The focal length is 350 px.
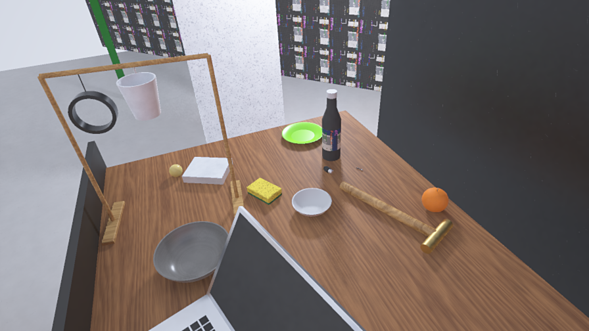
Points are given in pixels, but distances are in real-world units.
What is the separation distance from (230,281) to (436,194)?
21.69 inches

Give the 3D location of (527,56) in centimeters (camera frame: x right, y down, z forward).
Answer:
(55.2, -25.8, 82.0)

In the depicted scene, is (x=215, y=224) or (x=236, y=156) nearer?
(x=215, y=224)

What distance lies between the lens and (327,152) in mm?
1113

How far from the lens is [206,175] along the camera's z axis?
106.2 cm

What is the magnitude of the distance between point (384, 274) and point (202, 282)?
406mm

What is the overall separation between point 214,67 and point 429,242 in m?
1.670

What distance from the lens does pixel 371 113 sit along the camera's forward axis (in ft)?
9.419

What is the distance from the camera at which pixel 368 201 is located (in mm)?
937

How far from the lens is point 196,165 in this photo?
43.48 inches

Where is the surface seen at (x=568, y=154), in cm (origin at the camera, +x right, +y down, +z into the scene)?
(62.5, -2.6, 78.8)

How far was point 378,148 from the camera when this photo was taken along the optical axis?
3.853 feet

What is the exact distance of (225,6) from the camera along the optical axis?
1.906 metres

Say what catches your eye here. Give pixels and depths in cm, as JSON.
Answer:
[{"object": "ball", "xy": [175, 170], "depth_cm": 108.0}, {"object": "bowl", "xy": [190, 251], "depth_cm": 84.6}]

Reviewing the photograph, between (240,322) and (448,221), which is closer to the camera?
(240,322)

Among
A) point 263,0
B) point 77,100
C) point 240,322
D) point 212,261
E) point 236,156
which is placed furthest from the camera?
point 263,0

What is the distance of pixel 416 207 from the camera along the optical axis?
93.4 cm

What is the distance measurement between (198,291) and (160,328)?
10.3cm
